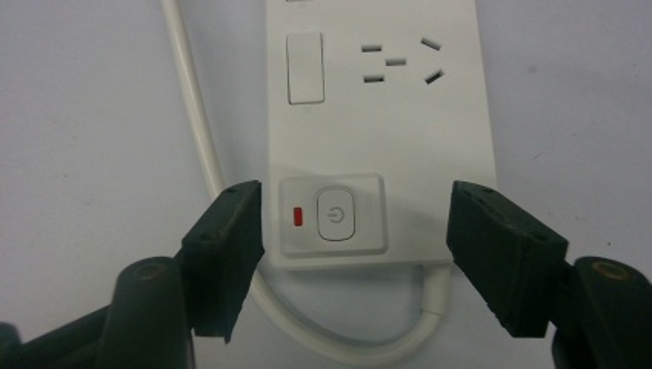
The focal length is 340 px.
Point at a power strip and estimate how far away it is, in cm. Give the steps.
Location: (382, 129)
Opposite edges: (269, 134), (489, 134)
Apparent size = 489 − 269 = 220 px
Physical size ≈ 8.2 cm
Distance from the camera = focal length × physical size ÷ apparent size = 340 × 8.2 ÷ 220 = 12.7 cm
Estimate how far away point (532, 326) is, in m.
0.069
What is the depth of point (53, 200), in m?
0.149
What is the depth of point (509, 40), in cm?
15.4
